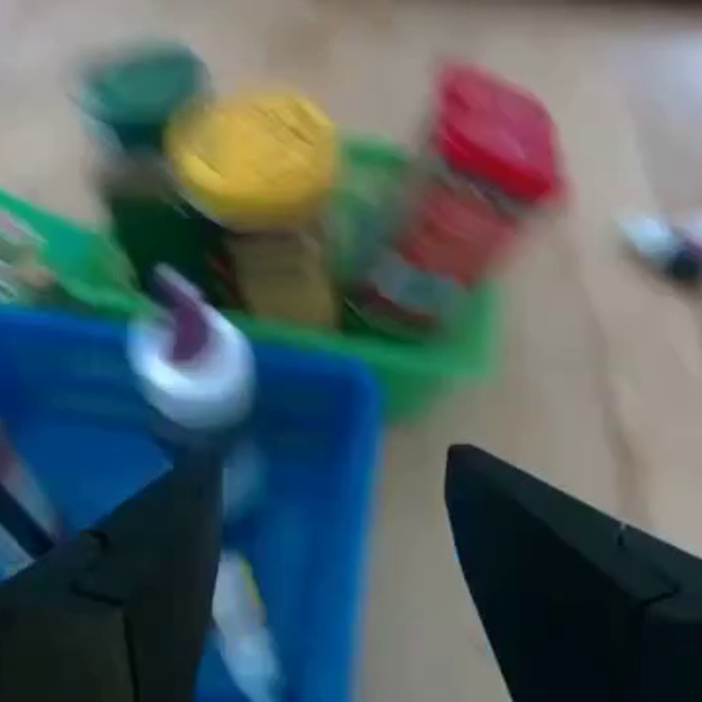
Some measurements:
- Tapping the green-lidded jar at (143,80) on its right edge sends it which way, away from the centre or toward the centre of the image?
- away from the centre
- Claim one: the yellow-lidded jar at (252,143) sits left of the green-lidded jar at (143,80). Claim two: the yellow-lidded jar at (252,143) sits right of the green-lidded jar at (143,80). Which claim is true, the first claim or the second claim?
- the second claim
